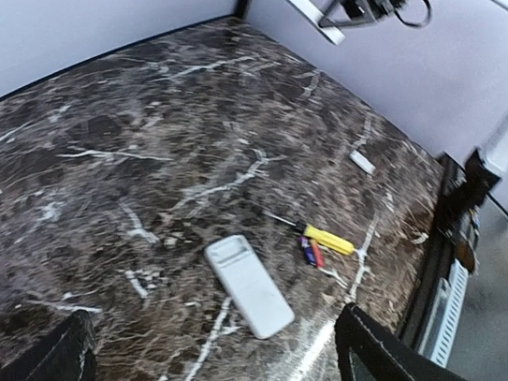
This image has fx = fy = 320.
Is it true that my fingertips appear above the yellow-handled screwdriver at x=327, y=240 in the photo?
no
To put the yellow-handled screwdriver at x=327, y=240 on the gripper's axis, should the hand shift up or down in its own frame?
down
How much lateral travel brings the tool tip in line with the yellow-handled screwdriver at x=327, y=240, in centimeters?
right by 16.7 centimeters
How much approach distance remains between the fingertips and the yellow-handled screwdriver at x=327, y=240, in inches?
around 11.2 inches
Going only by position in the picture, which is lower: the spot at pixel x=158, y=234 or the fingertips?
the fingertips
